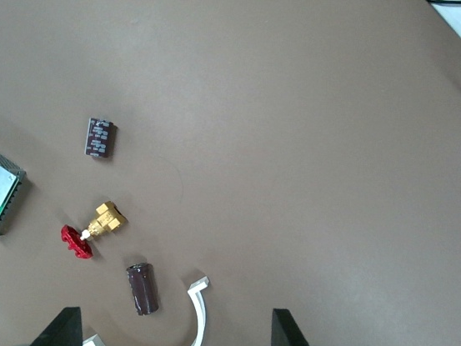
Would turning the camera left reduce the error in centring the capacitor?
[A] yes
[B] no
A
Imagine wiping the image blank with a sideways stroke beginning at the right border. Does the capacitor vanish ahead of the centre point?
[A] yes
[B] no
B
